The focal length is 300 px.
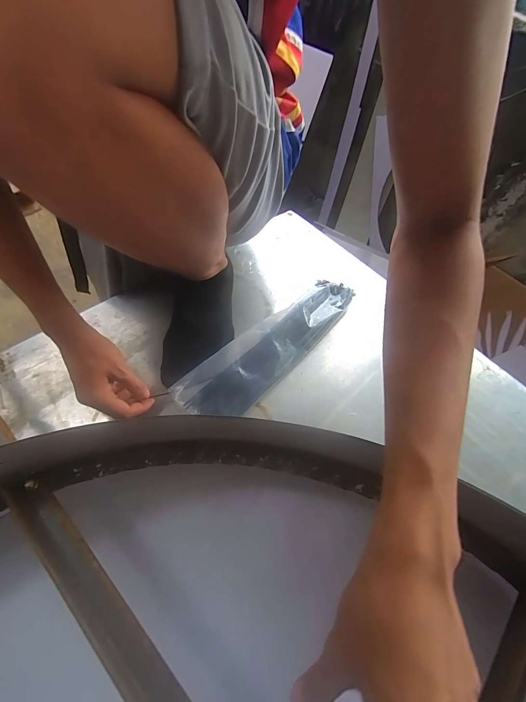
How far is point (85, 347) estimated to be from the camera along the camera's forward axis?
1.122 ft

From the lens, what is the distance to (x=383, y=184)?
1157mm

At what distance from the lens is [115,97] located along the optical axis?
12.3 centimetres

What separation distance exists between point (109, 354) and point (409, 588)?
1.139 feet

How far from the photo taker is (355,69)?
1.06 metres

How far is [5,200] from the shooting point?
30.3 cm

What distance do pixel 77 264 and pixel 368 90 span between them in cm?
117.7

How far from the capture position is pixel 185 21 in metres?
0.13

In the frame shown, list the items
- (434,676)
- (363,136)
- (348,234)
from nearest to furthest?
(434,676)
(363,136)
(348,234)

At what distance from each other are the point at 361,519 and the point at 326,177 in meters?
1.40

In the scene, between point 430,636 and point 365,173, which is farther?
point 365,173

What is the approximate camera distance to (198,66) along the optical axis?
14.3 centimetres

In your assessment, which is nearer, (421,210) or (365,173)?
(421,210)

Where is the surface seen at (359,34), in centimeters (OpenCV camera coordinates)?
(31.8, -104.7, 99.2)

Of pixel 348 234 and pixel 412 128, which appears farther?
pixel 348 234

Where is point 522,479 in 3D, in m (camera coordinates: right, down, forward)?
(0.369, 0.182, 0.426)

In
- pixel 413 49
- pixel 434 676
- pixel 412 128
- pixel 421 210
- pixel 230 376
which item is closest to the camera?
pixel 434 676

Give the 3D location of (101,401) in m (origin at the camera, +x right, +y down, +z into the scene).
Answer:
(-0.189, 0.059, 0.352)

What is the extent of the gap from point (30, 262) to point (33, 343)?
0.18m

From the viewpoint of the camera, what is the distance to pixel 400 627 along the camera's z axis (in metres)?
0.16

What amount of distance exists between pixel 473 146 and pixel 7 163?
0.865 feet

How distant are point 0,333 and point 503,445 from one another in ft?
5.91

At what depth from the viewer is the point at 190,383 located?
1.376ft
